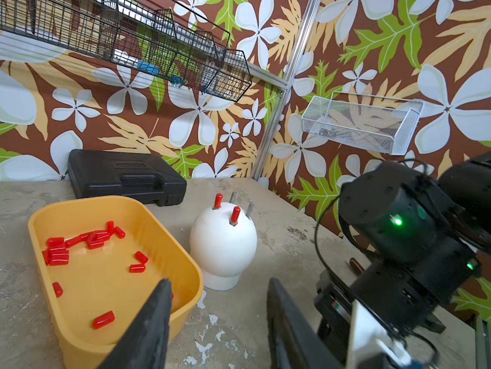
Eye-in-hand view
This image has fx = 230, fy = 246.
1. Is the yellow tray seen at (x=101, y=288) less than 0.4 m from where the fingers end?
yes
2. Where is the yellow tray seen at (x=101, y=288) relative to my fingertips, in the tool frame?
0.166 m to the left, 0.198 m down and 0.144 m forward
